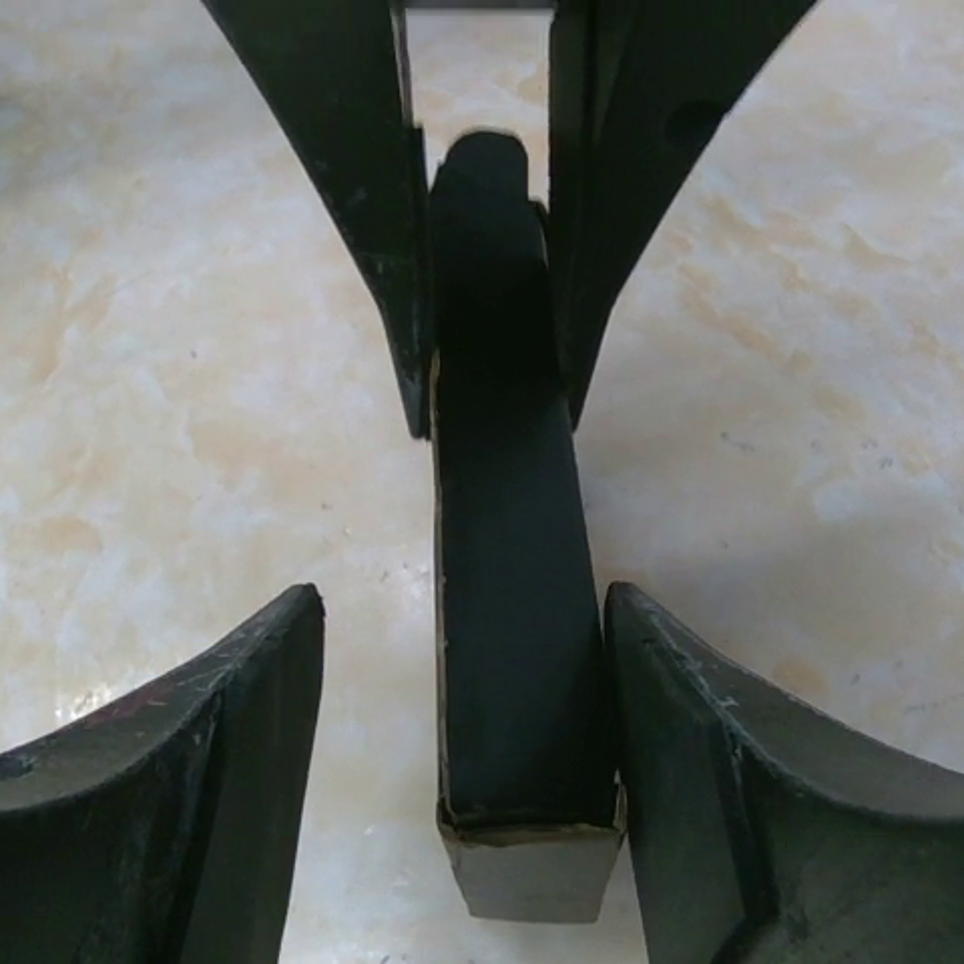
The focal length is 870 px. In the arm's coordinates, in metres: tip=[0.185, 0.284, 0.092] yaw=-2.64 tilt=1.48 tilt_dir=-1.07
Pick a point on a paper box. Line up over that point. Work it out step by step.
Paper box: pixel (517, 663)
Going straight down, the gripper lands at: (465, 607)
Error right in the image ≈ 0.010 m
Error up in the image ≈ -0.018 m
Image right, in the arm's axes = (cos(yaw), sin(yaw)) = (cos(-2.64), sin(-2.64)) = (-0.877, -0.481)
Image up, in the arm's axes = (-sin(yaw), cos(yaw)) = (0.481, -0.877)
Move = error right * image right + error up * image up = 0.010 * (-0.877, -0.481) + (-0.018) * (0.481, -0.877) = (-0.017, 0.011) m
New position = tip + move = (0.185, 0.284) + (-0.017, 0.011) = (0.168, 0.295) m
Length of the move = sqrt((-0.017)^2 + 0.011^2) = 0.02025 m
Lined up already (within 0.02 m)? 0.02025 >= 0.02, so no
